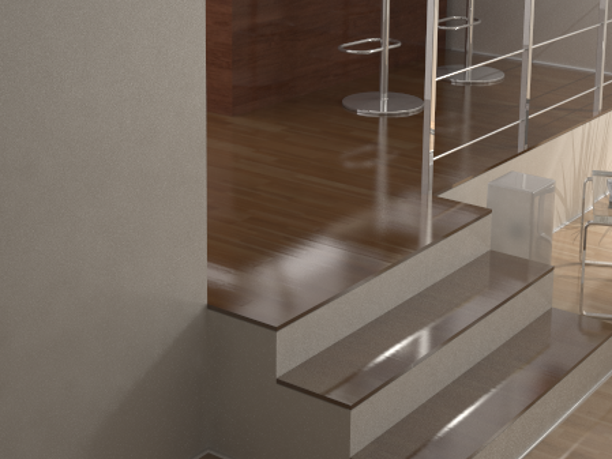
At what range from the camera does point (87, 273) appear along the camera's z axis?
3.05m

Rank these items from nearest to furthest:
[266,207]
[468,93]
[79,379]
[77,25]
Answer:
[77,25]
[79,379]
[266,207]
[468,93]

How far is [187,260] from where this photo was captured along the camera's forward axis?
334cm

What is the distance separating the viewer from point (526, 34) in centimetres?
476

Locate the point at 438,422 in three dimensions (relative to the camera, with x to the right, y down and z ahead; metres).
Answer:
(0.37, 0.53, 3.44)

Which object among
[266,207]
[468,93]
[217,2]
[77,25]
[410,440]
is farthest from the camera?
[468,93]

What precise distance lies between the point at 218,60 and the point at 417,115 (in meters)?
0.93

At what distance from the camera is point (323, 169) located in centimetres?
463

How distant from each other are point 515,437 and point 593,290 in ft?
4.37

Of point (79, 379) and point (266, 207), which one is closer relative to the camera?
point (79, 379)

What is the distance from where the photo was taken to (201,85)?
3218 mm

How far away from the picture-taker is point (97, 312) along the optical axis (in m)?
3.11

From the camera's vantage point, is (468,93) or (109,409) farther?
(468,93)

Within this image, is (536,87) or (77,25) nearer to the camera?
(77,25)

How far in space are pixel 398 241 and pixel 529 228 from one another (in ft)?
2.22

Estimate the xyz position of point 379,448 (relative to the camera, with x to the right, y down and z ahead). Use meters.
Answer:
(0.20, 0.58, 3.32)

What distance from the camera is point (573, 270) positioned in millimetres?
4878

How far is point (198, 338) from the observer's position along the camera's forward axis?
136 inches

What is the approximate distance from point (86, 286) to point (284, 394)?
2.14 feet

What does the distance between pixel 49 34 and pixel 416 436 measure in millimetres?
1482

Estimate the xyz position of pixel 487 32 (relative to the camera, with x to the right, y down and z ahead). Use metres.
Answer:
(1.02, -1.11, 6.62)

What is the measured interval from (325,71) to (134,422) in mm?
2879

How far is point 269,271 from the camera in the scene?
12.1 feet
